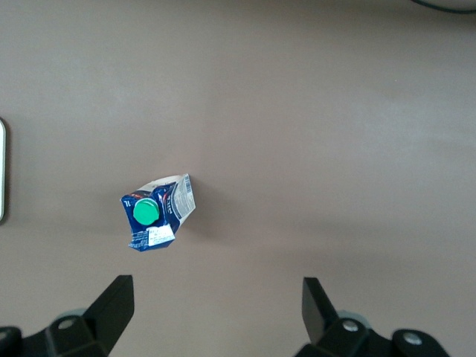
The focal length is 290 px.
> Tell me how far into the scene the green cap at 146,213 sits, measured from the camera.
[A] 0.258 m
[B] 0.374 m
[B]
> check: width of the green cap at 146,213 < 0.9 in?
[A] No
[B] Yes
[A]
